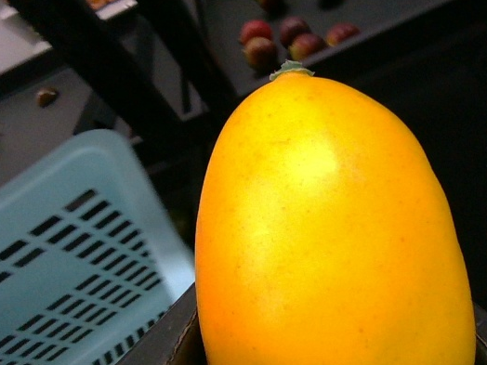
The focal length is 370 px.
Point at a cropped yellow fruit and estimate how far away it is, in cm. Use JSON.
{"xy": [335, 304], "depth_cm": 5.9}
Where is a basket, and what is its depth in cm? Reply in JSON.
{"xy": [93, 262], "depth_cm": 31.8}
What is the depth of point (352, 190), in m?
0.062
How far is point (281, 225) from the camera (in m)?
0.062
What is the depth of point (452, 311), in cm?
6.5
